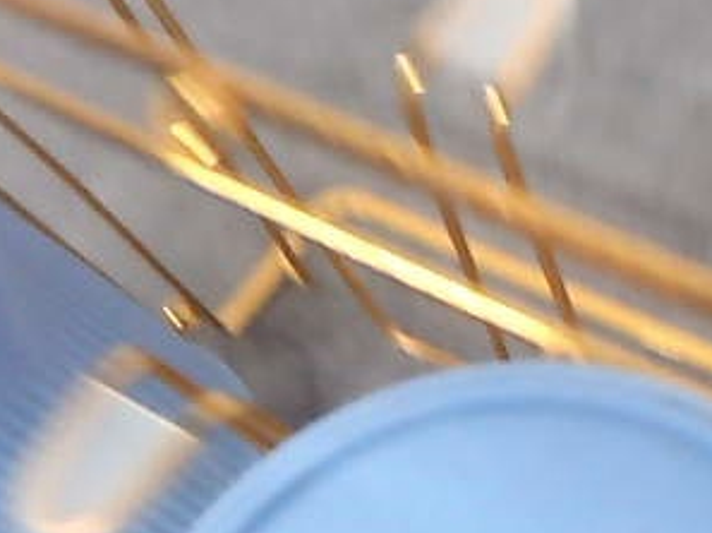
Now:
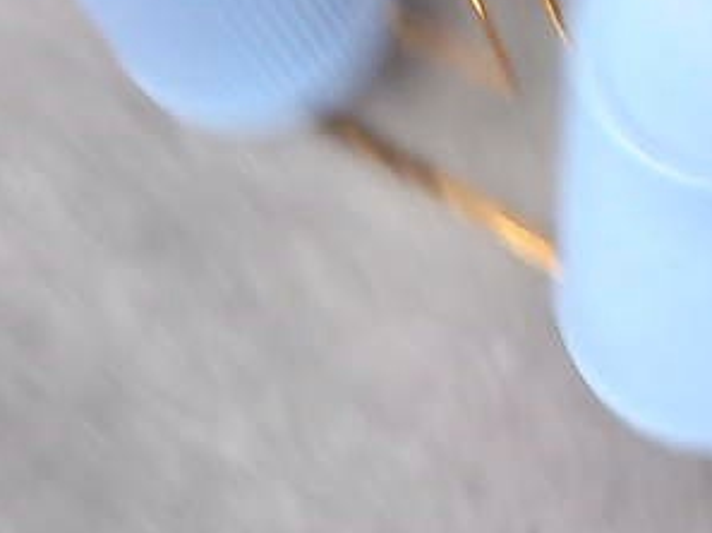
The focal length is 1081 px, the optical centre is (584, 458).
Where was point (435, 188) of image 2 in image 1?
out of view
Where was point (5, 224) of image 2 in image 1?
out of view
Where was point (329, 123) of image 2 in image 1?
out of view
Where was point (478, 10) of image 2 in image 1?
hidden
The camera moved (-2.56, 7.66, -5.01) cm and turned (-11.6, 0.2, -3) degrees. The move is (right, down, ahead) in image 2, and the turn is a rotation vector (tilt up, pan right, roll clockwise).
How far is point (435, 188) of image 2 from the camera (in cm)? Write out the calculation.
In image 1: out of view, so can't triangulate
Depth by eye ~ 33.9 cm
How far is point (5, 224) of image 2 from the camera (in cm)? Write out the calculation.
In image 1: out of view, so can't triangulate
Depth by eye ~ 36.1 cm
